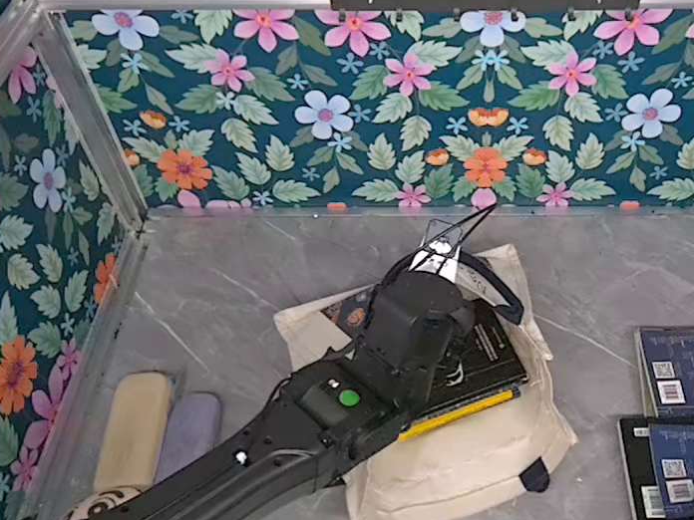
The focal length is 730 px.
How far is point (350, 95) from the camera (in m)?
1.091
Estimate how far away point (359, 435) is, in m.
0.553
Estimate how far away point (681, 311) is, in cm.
110.3
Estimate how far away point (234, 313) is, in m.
1.099
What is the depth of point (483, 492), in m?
0.908
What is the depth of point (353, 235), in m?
1.208
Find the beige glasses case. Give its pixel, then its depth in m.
(140, 412), 0.954 m
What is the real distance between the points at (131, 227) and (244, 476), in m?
0.897
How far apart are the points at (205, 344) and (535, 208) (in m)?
0.585
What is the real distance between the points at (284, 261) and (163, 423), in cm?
32.7
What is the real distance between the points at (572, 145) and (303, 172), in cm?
43.9
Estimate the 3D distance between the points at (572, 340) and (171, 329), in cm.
59.2
